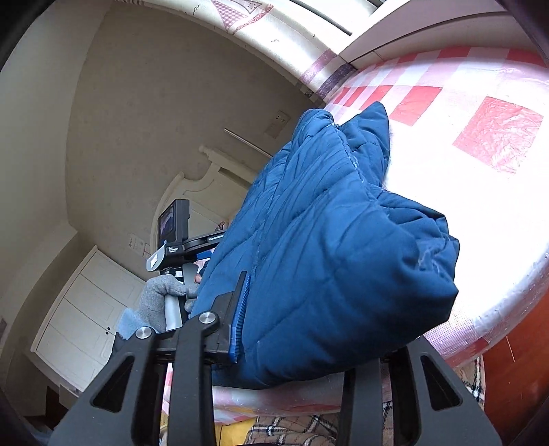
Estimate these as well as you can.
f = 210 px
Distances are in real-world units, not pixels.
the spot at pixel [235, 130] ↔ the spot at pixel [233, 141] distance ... 0.07 m
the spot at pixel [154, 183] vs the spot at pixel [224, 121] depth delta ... 0.27 m
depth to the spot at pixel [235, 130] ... 1.22 m
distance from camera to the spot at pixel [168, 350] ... 0.06 m
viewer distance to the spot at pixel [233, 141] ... 1.26 m
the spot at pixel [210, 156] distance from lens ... 1.27 m
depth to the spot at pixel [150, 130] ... 1.20 m
